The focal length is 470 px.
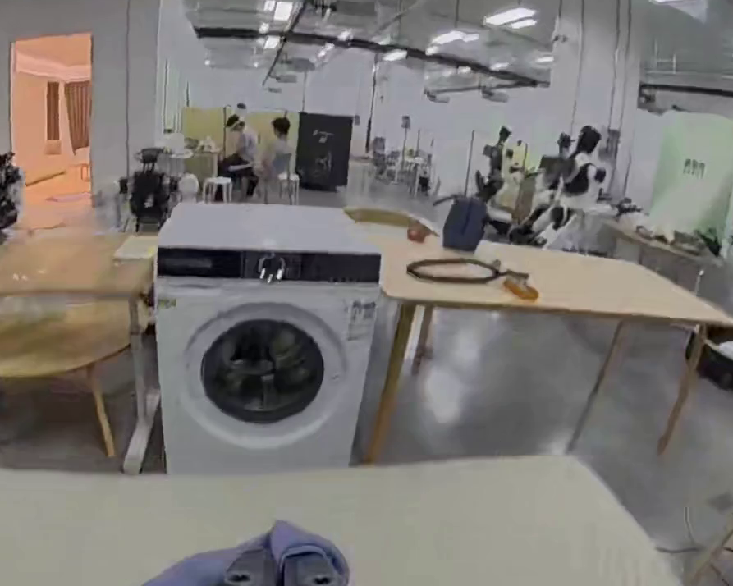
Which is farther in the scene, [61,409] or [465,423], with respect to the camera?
[465,423]

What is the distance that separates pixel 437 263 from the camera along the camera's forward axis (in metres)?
1.585

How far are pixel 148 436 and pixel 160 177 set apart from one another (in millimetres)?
1448

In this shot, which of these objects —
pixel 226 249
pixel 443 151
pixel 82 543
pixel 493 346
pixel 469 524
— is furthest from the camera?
pixel 443 151

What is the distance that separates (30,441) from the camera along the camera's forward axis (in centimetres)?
135.9

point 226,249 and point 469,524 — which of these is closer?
point 469,524

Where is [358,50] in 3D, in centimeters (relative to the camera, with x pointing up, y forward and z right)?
(400.4, 714.7, 0.7)

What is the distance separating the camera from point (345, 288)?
1.220 m

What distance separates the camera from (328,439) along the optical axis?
1371mm

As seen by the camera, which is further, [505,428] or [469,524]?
[505,428]

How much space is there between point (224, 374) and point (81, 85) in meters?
5.731

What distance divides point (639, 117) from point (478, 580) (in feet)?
22.840

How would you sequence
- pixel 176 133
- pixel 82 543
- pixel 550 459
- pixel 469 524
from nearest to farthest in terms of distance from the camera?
pixel 82 543
pixel 469 524
pixel 550 459
pixel 176 133

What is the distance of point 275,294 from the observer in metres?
1.169

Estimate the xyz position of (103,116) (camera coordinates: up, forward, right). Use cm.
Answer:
(232.2, 494.8, -315.2)

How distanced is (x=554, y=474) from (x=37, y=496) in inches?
38.60

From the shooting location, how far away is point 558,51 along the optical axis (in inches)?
231.65

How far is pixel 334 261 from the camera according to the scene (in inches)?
46.89

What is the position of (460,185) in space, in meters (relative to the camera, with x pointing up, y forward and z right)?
(1.664, 7.096, 1.468)

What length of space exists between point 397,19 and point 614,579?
28.312 feet

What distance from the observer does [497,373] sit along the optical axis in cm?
267.5

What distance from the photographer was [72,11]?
14.188ft

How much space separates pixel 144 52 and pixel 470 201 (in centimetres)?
504.3
